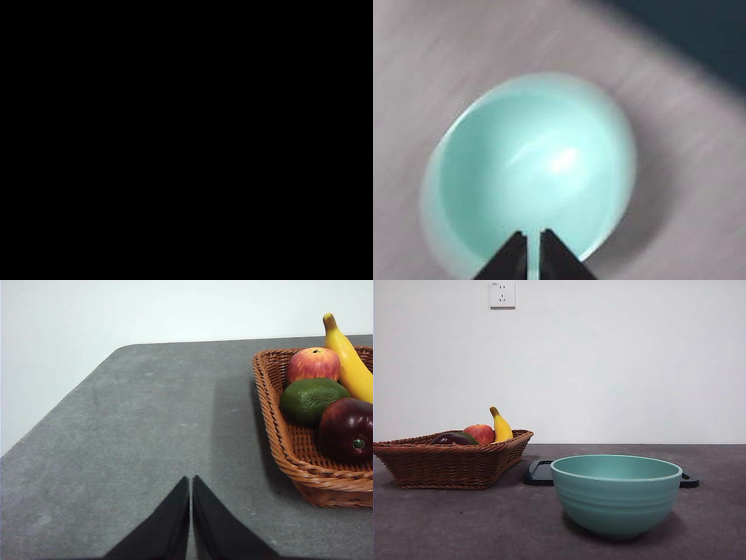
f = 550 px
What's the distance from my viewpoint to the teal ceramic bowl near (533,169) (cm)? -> Around 37.9 cm.
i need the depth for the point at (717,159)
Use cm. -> Around 36.4 cm.
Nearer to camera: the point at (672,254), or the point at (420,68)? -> The point at (672,254).
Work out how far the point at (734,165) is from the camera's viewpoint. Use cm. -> Around 36.0 cm.
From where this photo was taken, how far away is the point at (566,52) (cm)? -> Around 41.3 cm.
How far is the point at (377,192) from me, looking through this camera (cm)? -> Around 39.8 cm.
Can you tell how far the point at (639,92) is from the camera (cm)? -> Around 39.1 cm.
